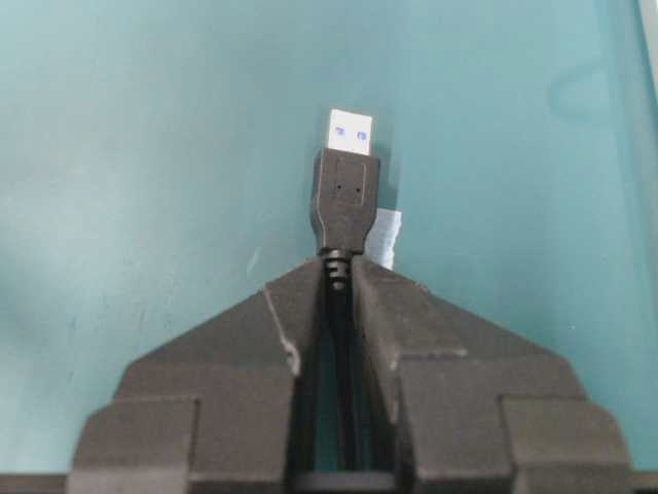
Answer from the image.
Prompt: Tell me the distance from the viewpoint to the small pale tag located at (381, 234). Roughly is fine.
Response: Somewhere near 16 cm.

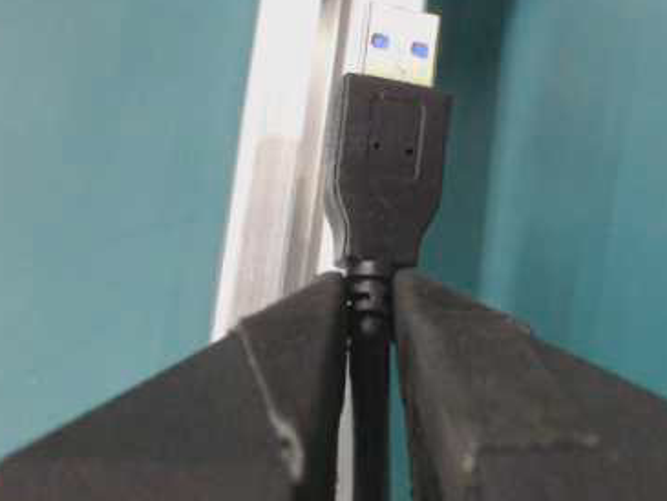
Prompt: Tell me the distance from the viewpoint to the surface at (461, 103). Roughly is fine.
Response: Somewhere near 24 cm.

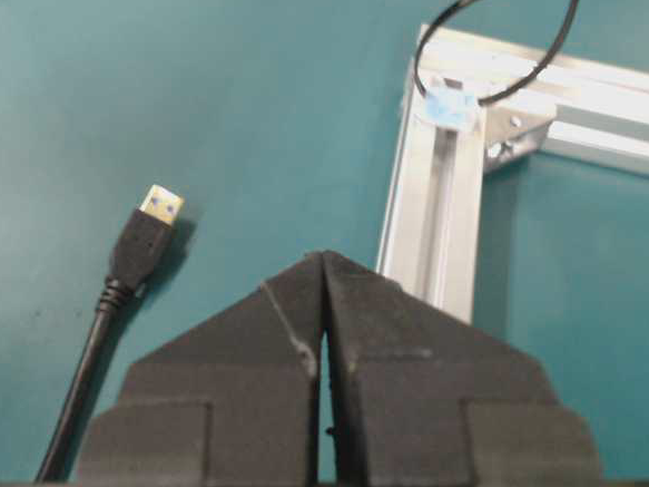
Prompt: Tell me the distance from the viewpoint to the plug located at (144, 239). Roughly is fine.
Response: Somewhere near 24 cm.

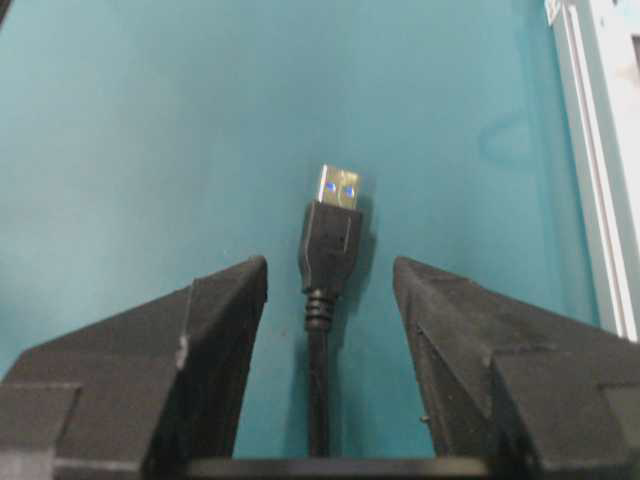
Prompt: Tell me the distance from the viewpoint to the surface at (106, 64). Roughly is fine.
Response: Somewhere near 22 cm.

